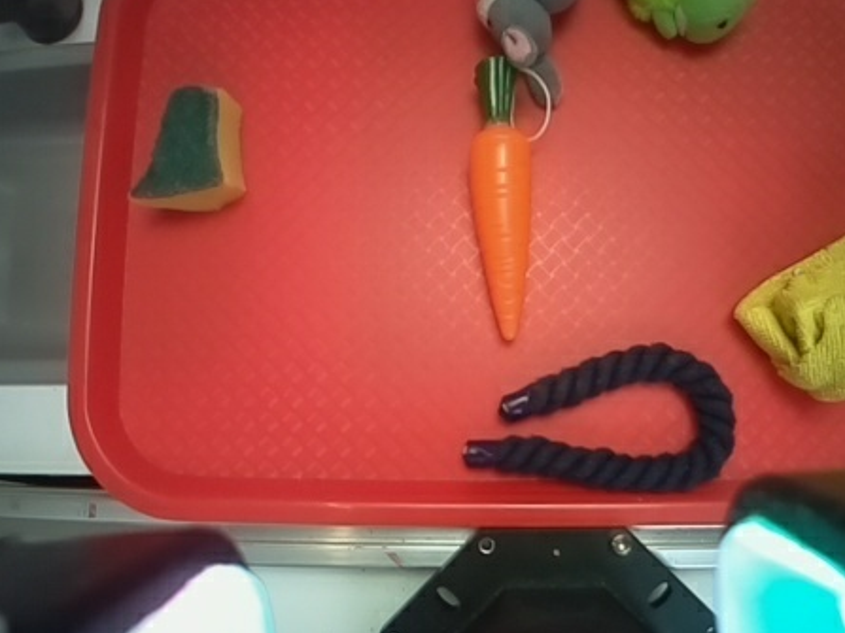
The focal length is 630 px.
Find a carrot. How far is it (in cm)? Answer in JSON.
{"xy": [503, 227], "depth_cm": 28.3}
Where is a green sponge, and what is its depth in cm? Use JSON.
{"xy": [193, 152], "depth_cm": 27.3}
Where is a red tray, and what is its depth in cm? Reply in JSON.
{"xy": [307, 435], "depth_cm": 29.0}
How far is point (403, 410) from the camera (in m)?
0.29
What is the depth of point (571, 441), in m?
0.29
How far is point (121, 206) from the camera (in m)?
0.29
